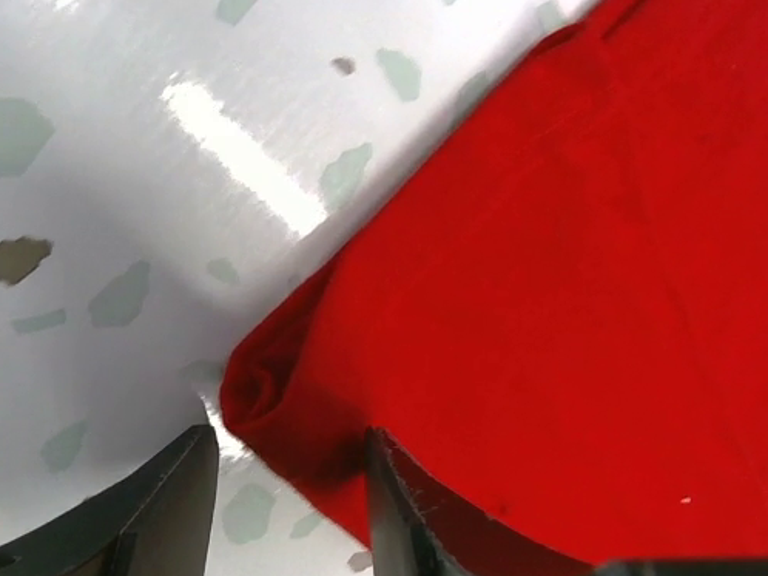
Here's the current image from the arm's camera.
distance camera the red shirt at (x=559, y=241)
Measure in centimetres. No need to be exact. 17
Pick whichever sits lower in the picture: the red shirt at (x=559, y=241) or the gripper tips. the gripper tips
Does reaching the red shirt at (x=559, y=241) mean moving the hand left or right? right
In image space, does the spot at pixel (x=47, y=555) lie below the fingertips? yes
